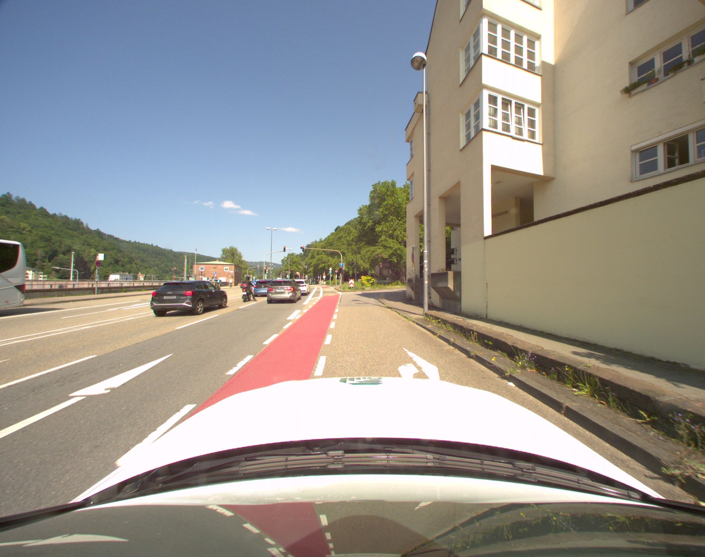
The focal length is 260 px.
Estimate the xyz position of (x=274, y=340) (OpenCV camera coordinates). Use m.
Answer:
(-2.06, 1.55, 6.54)

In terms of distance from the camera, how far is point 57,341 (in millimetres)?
6785

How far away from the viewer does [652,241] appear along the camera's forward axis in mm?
4448

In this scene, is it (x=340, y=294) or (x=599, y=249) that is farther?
(x=340, y=294)

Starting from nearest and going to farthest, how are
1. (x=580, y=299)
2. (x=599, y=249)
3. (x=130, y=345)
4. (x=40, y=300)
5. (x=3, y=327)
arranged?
(x=599, y=249) < (x=580, y=299) < (x=130, y=345) < (x=3, y=327) < (x=40, y=300)

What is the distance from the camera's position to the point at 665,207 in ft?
14.1

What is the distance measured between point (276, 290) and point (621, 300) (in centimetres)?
1512

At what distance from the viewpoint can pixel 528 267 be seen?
7.17 m

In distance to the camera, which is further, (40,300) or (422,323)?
(40,300)

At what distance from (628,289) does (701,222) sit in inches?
54.0

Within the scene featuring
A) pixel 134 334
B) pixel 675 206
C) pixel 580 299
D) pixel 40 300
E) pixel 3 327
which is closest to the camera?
pixel 675 206

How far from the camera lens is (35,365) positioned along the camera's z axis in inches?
189

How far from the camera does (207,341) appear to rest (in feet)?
21.5

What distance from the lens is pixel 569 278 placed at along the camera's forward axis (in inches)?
234

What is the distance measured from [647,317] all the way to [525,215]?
12.3m

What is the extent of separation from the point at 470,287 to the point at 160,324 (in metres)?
11.1

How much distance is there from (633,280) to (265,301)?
1768cm

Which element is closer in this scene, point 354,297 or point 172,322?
point 172,322

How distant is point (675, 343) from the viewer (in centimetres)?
415

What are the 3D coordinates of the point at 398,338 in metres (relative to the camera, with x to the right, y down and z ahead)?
(1.04, 1.54, 6.71)

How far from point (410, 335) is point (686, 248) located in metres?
5.09

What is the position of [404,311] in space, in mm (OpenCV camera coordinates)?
(2074, 1498, 11632)

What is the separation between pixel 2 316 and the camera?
12110 mm
